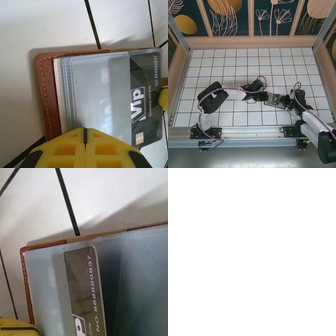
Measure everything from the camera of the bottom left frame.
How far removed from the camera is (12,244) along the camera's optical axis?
0.207 metres

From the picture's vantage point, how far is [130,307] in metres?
0.109

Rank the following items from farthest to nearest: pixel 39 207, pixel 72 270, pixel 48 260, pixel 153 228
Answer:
pixel 39 207
pixel 48 260
pixel 72 270
pixel 153 228

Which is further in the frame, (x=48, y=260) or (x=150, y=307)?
(x=48, y=260)

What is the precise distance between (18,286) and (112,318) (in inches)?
4.17

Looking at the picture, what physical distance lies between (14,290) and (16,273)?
1.5 cm

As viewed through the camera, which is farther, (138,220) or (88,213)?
(88,213)

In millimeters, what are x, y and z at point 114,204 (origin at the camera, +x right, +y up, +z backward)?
(13, 21, -123)

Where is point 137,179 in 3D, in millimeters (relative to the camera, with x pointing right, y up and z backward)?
(22, 29, -111)

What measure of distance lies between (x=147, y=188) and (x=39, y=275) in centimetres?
8.0

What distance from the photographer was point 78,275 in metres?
0.115

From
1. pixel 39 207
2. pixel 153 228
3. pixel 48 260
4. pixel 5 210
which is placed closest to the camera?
pixel 153 228

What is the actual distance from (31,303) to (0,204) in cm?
8.3

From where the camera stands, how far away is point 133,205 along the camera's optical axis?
0.114 m

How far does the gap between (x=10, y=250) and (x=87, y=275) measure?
0.116 metres

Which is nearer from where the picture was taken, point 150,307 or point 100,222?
point 150,307

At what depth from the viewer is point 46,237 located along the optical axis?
16.9 centimetres

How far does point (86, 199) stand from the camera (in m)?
0.137

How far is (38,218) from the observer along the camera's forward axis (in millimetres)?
174

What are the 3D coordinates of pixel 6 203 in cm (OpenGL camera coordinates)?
(-5.6, 3.5, -20.7)

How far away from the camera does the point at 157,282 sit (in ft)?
0.319

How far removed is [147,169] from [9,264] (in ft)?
0.460

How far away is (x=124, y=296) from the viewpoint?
11.1 centimetres
